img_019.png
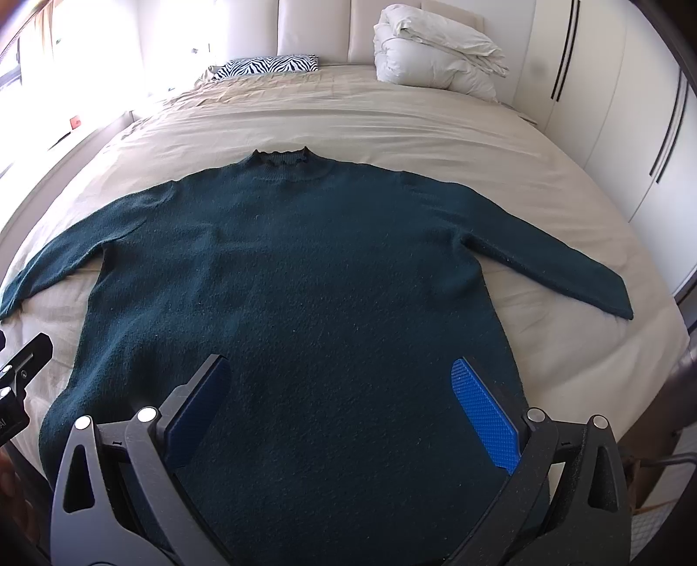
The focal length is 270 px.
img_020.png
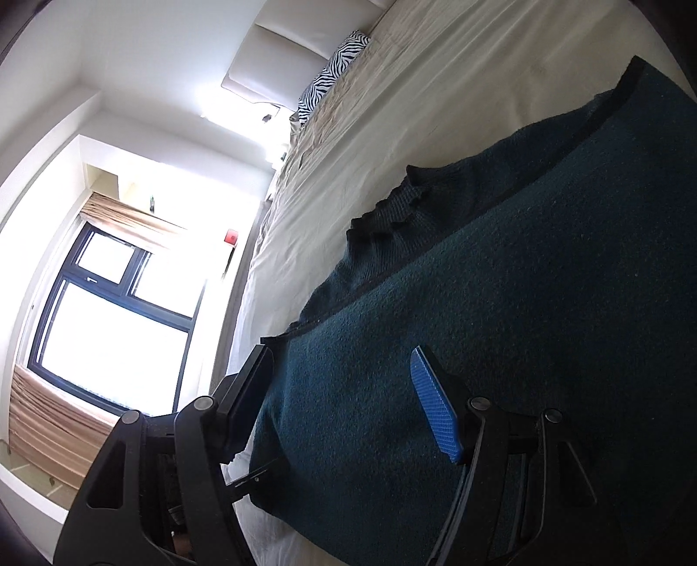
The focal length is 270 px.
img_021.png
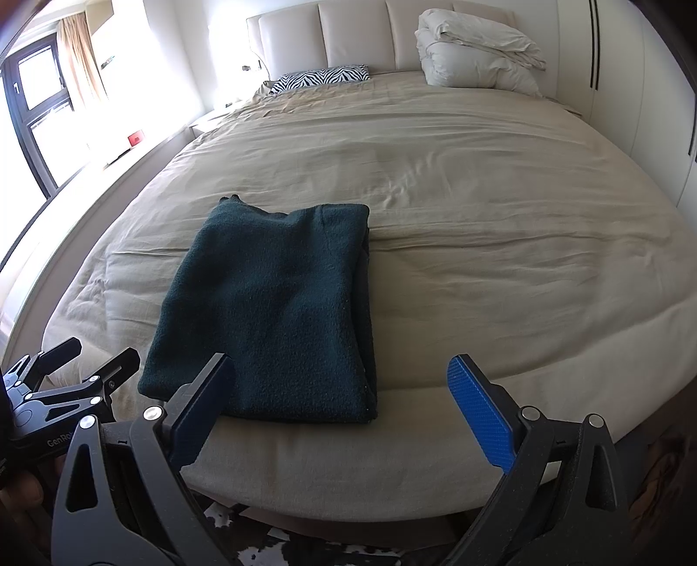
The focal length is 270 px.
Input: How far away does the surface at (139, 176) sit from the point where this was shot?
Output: 49.6 in
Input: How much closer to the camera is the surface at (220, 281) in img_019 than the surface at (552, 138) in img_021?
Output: 10.8 in
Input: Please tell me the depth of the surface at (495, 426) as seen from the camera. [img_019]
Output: 2.8 in
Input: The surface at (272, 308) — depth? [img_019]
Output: 10.7 in
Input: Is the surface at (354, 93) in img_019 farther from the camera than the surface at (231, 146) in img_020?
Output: no
